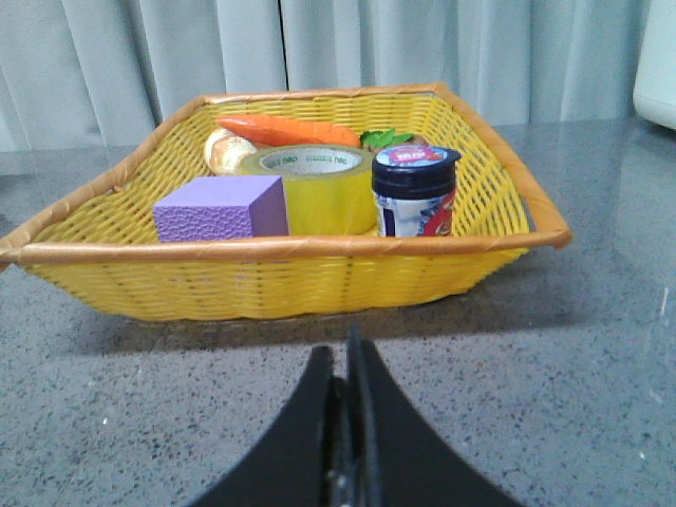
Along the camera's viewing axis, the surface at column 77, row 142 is 30.7 inches out.
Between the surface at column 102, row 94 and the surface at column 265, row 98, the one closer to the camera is the surface at column 265, row 98.
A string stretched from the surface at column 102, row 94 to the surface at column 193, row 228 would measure 21.6 inches.
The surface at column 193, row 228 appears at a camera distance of 11.7 inches.
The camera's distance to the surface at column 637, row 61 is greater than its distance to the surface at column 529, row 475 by 19.5 inches.
